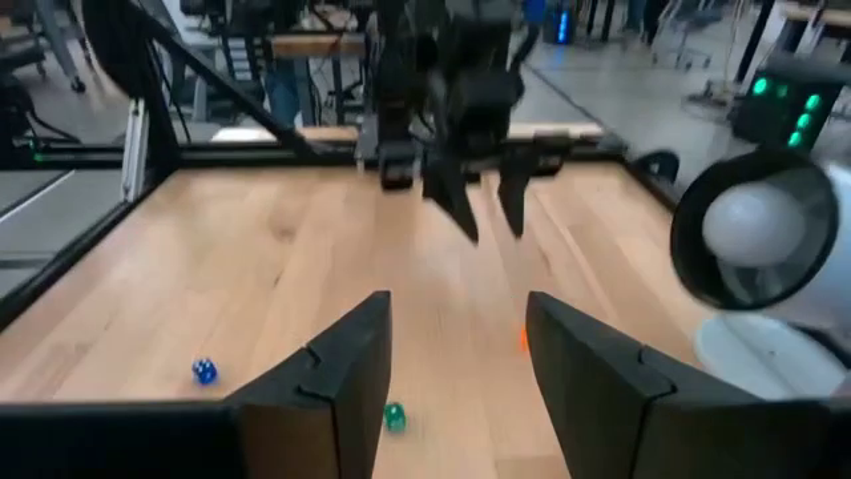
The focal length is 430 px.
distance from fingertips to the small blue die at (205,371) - 30.2 centimetres.
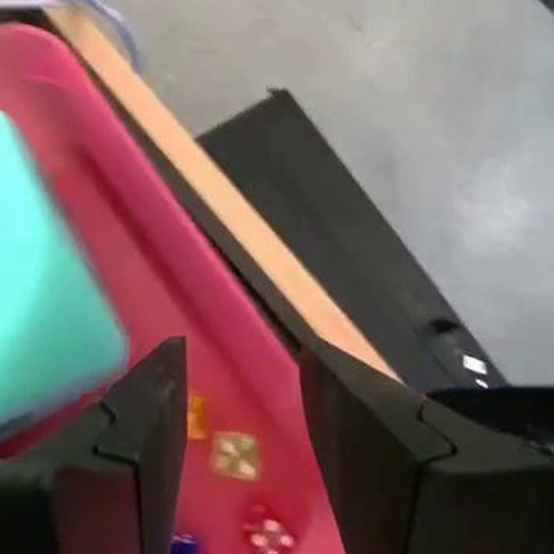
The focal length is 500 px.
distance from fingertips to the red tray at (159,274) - 8.3 centimetres.
